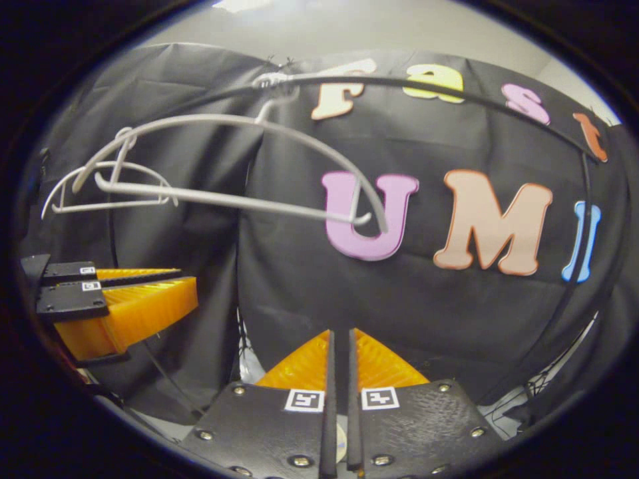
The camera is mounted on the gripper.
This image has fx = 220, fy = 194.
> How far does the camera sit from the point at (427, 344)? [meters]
0.561 m
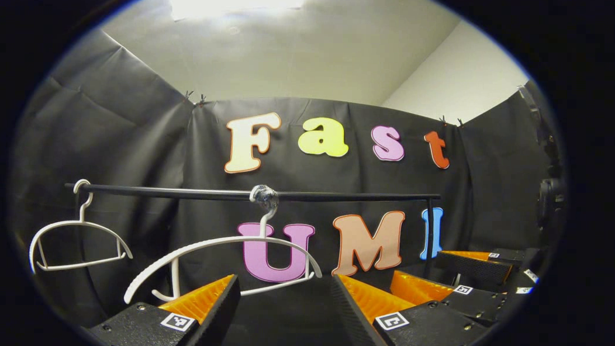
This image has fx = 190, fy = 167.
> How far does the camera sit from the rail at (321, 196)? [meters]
0.308 m
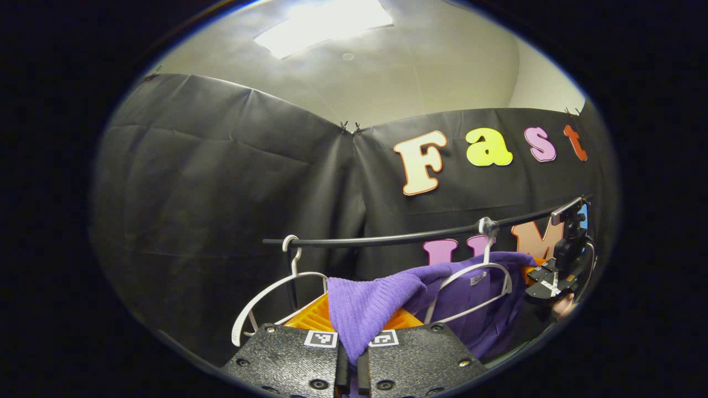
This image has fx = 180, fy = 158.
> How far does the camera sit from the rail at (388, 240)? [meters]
0.267 m
